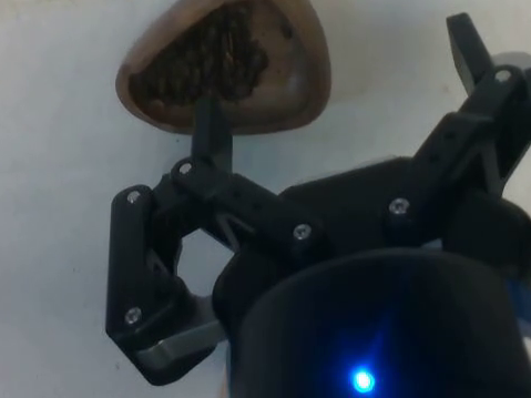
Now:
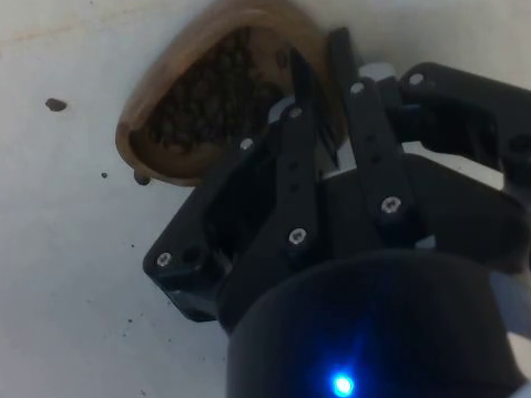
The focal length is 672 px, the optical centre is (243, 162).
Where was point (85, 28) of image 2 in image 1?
out of view
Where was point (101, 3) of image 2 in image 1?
out of view
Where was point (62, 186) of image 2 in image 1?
[61, 149]
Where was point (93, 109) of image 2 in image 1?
[102, 72]
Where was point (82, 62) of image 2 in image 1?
[97, 25]
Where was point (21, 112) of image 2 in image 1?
[30, 73]
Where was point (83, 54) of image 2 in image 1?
[99, 18]
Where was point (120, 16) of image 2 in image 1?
out of view
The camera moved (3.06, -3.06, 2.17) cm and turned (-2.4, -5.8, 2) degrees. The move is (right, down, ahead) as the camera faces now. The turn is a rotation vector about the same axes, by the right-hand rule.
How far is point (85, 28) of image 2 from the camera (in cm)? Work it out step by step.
In image 1: out of view, so can't triangulate
Estimated depth ≈ 27.3 cm
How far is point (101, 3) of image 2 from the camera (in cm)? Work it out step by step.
In image 1: out of view, so can't triangulate
Estimated depth ≈ 26.5 cm
